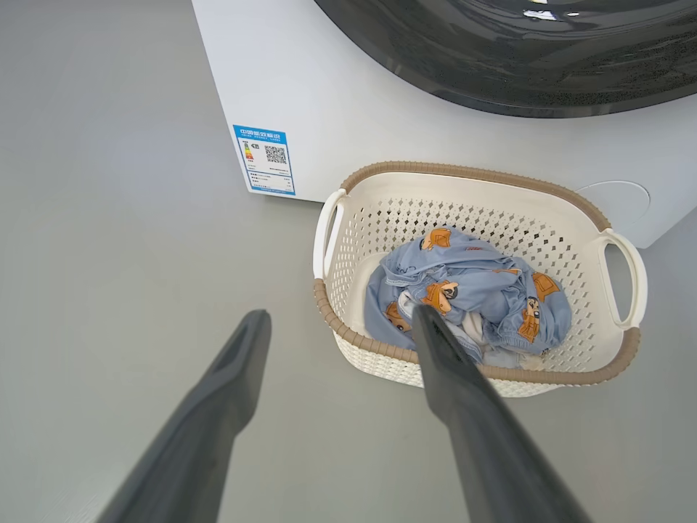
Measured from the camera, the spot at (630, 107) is 10.8 inches away.
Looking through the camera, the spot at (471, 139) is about 14.5 inches away.
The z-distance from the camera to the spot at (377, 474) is 13.9 inches.
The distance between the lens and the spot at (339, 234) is 14.2 inches.
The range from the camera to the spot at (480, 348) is 15.0 inches.
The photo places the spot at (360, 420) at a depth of 14.9 inches.
